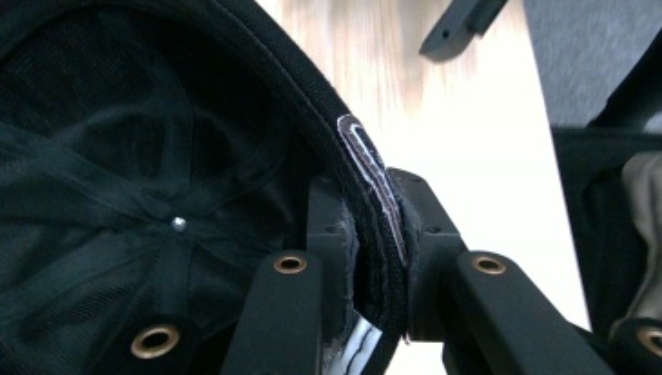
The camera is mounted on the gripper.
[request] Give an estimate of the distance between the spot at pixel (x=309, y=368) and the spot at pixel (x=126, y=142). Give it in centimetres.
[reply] About 15.3 centimetres, straight-line.
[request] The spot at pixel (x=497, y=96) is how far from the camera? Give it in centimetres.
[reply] About 20.2 centimetres.
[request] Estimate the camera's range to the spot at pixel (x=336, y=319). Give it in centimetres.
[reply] Roughly 7.9 centimetres.
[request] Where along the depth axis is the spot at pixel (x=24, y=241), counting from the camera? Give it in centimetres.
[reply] It's about 15.5 centimetres away.
